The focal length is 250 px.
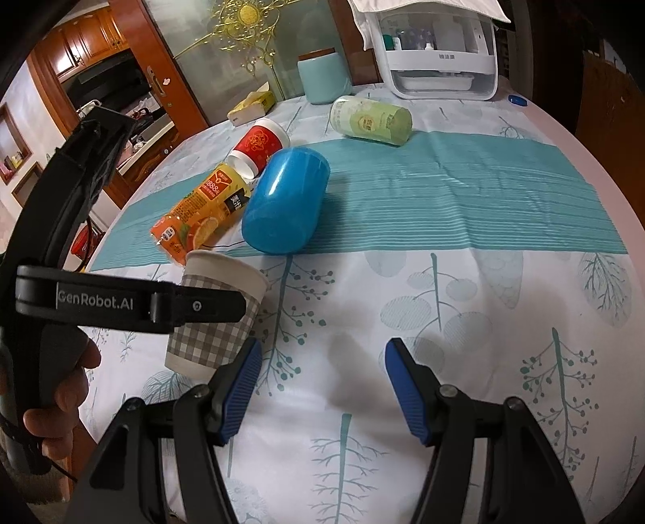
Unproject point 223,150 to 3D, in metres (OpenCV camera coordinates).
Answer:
(-0.220, -0.282, 0.461)

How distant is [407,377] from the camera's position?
0.289 feet

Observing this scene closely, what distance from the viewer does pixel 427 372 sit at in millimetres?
89

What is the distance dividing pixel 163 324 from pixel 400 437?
142mm

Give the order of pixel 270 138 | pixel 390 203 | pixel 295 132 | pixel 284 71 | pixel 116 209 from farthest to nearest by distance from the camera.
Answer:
pixel 116 209 → pixel 284 71 → pixel 295 132 → pixel 270 138 → pixel 390 203

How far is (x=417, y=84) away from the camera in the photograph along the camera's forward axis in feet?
1.18

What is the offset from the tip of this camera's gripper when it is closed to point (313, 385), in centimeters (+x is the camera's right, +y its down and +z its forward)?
(-0.8, 3.7, 2.8)

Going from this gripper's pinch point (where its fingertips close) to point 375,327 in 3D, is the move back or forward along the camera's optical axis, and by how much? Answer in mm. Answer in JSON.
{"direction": "forward", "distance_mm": 40}

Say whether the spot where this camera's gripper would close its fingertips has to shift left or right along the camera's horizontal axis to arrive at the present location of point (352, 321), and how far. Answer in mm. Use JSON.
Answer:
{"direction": "right", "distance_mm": 20}

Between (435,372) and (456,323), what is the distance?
0.125 feet

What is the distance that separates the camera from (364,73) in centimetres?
52.8

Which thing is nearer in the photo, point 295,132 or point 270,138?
point 270,138

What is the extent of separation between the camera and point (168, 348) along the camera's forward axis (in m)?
0.14

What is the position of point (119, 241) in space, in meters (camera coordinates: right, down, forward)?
(-0.451, -0.081, 0.403)

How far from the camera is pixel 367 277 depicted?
193mm

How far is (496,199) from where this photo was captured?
19.9 cm

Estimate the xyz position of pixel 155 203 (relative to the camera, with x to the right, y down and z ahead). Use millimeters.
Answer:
(-364, -162, 428)

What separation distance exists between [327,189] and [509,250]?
20.1cm

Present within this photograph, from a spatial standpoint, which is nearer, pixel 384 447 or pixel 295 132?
pixel 384 447

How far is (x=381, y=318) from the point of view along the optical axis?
0.563 feet

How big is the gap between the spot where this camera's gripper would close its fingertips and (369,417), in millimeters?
59

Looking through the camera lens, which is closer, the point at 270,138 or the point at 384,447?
the point at 384,447

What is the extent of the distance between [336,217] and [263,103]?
512 millimetres

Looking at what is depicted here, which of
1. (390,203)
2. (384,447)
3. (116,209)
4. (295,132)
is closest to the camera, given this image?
(384,447)

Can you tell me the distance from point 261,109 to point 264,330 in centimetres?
58.5

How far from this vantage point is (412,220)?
21.3 cm
